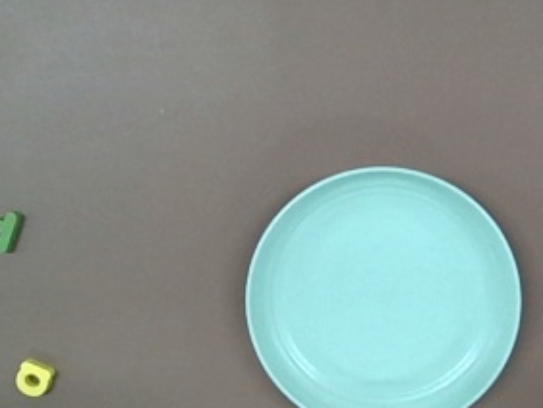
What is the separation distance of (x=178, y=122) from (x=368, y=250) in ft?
0.548

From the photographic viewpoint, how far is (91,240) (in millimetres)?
592

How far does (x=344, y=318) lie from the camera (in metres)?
0.558

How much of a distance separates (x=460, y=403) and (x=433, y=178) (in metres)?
0.168

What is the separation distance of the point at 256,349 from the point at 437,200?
0.562ft

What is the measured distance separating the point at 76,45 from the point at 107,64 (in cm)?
2.6

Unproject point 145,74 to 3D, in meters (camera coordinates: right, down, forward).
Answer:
(-0.088, -0.093, 0.570)

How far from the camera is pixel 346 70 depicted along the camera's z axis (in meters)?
0.543

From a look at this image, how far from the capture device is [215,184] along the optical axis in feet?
1.869

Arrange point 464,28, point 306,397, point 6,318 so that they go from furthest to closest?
point 6,318 > point 306,397 > point 464,28

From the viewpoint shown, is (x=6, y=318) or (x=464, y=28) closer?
(x=464, y=28)

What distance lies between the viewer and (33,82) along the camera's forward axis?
586 millimetres

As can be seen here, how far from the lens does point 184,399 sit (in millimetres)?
593

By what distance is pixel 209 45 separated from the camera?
22.03 inches

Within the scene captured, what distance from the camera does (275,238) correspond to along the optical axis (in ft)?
1.801

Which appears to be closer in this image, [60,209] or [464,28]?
[464,28]

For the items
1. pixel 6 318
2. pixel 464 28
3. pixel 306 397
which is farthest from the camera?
pixel 6 318

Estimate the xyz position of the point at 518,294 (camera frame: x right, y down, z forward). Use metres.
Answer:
(0.176, 0.065, 0.514)

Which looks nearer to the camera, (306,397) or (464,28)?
(464,28)

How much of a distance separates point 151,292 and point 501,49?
317 millimetres

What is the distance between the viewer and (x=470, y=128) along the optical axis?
0.531m

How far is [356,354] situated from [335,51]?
22.5 cm

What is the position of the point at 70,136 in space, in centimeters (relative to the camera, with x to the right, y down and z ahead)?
(-14.5, -4.9, 58.5)
